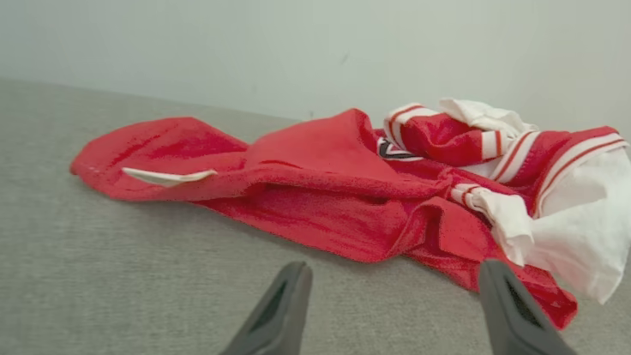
Q1. Compute the depth of the spot at (404, 246) in camera coordinates. [centimetres]
A1. 22.0 centimetres

Q2. Tell me which of the spot at (383, 168) and the spot at (256, 183) sits nearer to the lens.
A2. the spot at (256, 183)

Q3. which one is more distant the spot at (456, 231) or the spot at (153, 6)
A3. the spot at (153, 6)

Q4. How far is the spot at (381, 185) from me, looking through this camera (centimetres)?
A4. 22.2 centimetres

Q5. Can you estimate how far the spot at (456, 231) is from the spot at (153, 6) (centimetres)?
A5. 44.1 centimetres

Q6. Along the viewing direction, how far away is the spot at (149, 312) (centimetres)?
A6. 16.7 centimetres

